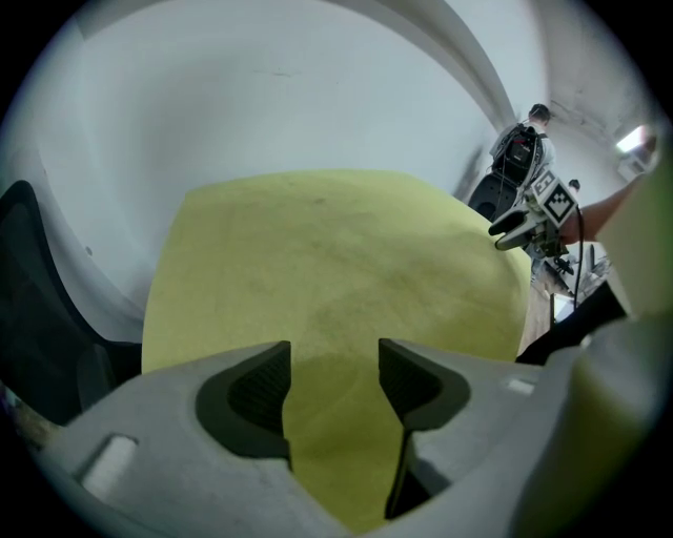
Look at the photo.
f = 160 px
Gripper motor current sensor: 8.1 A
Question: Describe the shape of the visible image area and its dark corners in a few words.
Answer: Circular fisheye view with black corners

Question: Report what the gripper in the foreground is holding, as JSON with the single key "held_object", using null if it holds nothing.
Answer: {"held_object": null}

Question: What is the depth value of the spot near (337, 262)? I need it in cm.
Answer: 18.2 cm from the camera.

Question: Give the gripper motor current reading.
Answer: 8.1 A

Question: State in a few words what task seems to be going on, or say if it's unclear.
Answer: Unclear; grippers held at an empty table

